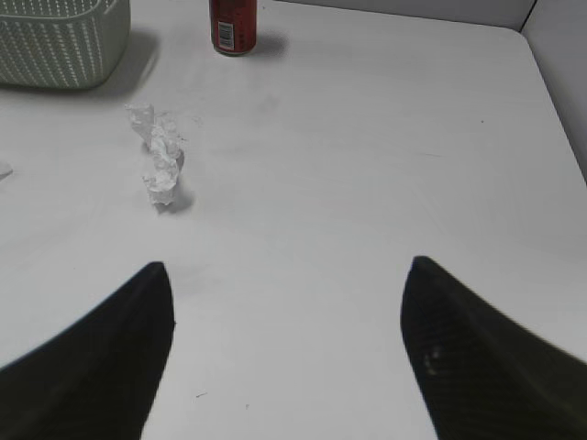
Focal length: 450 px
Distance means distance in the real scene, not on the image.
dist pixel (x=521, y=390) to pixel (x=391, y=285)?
approx. 30 centimeters
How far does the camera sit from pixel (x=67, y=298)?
approx. 33 centimeters
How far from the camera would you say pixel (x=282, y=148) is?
approx. 44 centimeters
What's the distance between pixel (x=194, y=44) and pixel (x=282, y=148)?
approx. 20 centimeters
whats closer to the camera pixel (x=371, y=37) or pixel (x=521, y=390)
pixel (x=521, y=390)
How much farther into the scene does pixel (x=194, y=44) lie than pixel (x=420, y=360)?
approx. 43 centimeters
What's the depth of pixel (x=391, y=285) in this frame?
approx. 36 centimeters
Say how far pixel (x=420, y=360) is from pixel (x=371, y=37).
approx. 54 centimeters
